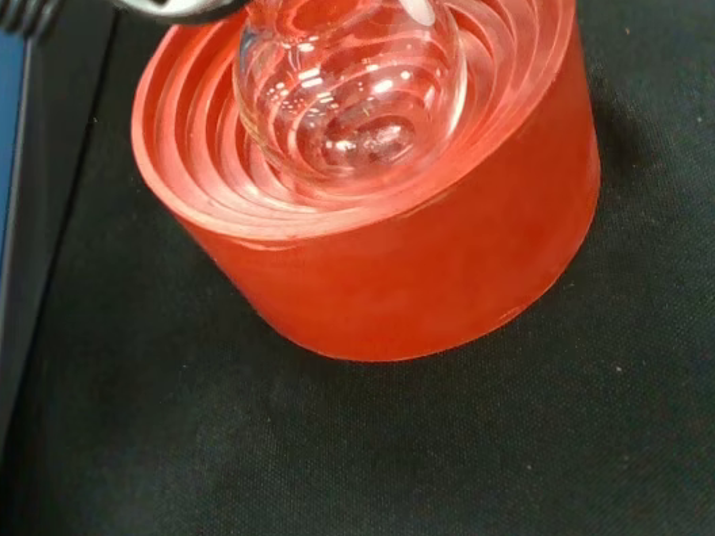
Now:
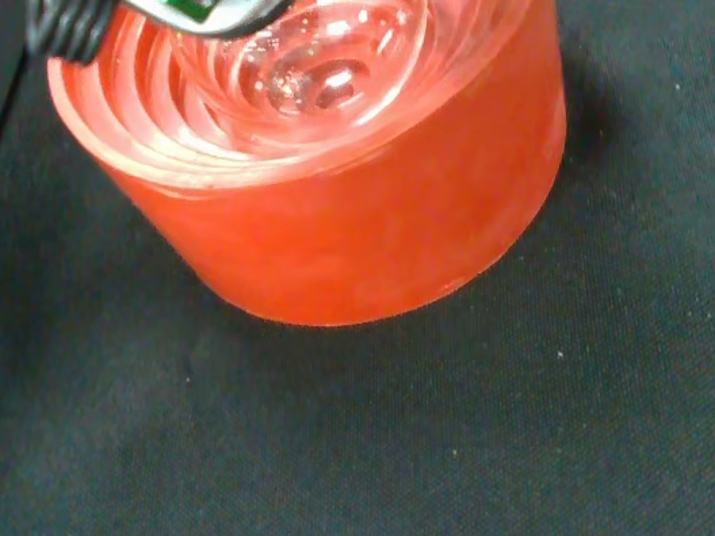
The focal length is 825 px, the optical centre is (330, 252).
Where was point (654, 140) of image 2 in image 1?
[683, 168]
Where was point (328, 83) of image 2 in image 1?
[378, 139]
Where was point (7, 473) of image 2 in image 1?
[107, 518]
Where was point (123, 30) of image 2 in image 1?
[192, 106]
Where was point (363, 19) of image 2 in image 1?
[405, 77]
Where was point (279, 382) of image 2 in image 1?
[356, 415]
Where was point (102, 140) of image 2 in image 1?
[185, 202]
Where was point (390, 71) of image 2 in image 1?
[436, 124]
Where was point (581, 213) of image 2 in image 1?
[623, 239]
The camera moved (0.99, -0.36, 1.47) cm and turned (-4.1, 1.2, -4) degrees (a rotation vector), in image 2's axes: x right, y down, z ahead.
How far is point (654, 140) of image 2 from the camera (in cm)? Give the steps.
Match in image 1: (683, 168)
Lens distortion: small
With the camera's turn undone = (683, 168) rotated by (4.1, -1.2, 4) degrees = (673, 133)
Parallax in x = 673 − 654 = 19 px
Pixels from centre = 673 − 330 = 343 px
Depth = (focal length × move right − pixels from centre × move ahead) ÷ parallax = (825 × 0.99 − 343 × 1.47) ÷ 19 = (816.75 − 504.21) ÷ 19 = 312.54 ÷ 19 = 16.4 cm
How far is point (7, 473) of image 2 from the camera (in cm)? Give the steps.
Match in image 1: (107, 518)
Lens distortion: small
With the camera's turn undone = (107, 518) rotated by (4.1, -1.2, 4) degrees = (77, 439)
Parallax in x = 77 − 7 = 70 px
Pixels from centre = 77 − 330 = -253 px
Depth = (focal length × move right − pixels from centre × move ahead) ÷ parallax = (825 × 0.99 − (-253) × 1.47) ÷ 70 = (816.75 − (-371.91)) ÷ 70 = 1188.66 ÷ 70 = 17.0 cm
